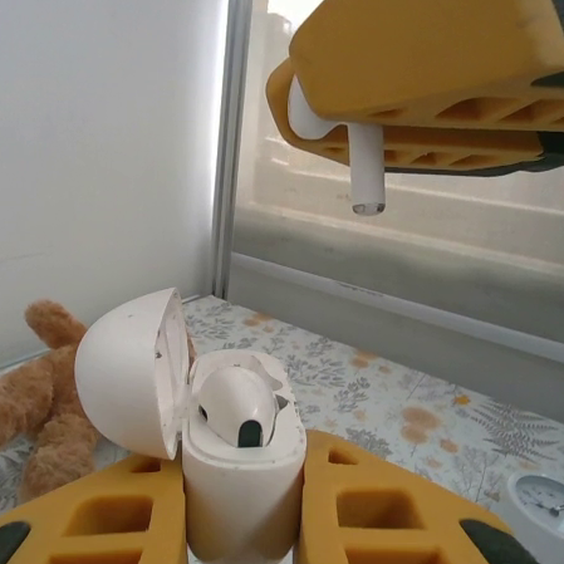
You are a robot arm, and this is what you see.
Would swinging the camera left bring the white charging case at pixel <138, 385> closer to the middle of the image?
yes
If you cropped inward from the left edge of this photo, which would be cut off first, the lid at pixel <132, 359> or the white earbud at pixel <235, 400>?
the lid
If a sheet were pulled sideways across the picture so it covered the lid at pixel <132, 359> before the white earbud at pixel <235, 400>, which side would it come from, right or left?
left
